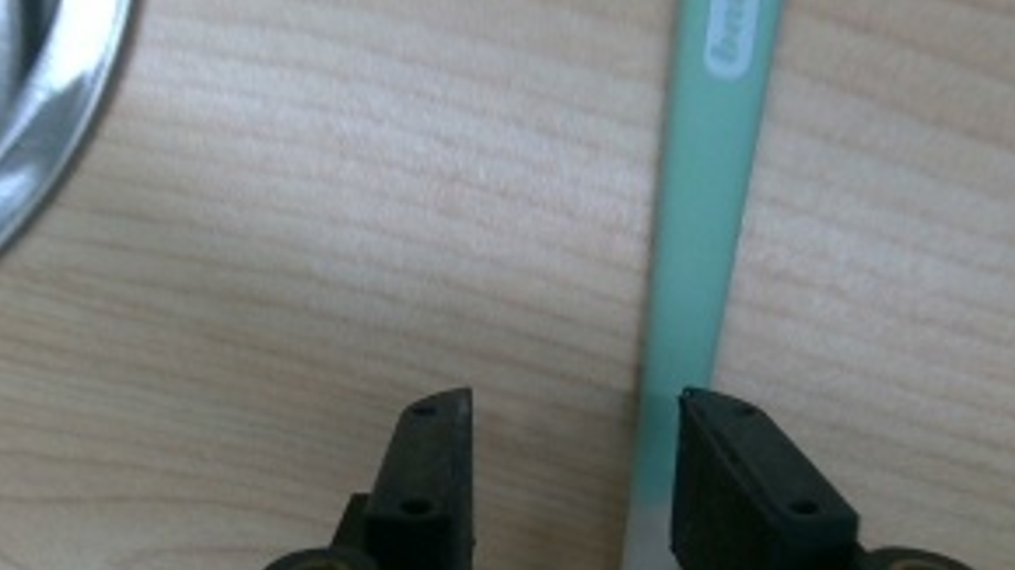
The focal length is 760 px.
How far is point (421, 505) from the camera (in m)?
0.073
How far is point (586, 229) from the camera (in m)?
0.121
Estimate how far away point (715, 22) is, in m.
0.111
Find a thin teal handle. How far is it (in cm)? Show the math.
Pixel: (722, 36)
Edge pixels: (656, 232), (735, 246)
Apparent size = sqrt((735 - 656)**2 + (246 - 232)**2) = 80 px
Real size ~ 1.2 cm
Depth = focal length * real size / apparent size = 760 * 1.2 / 80 = 11.4 cm
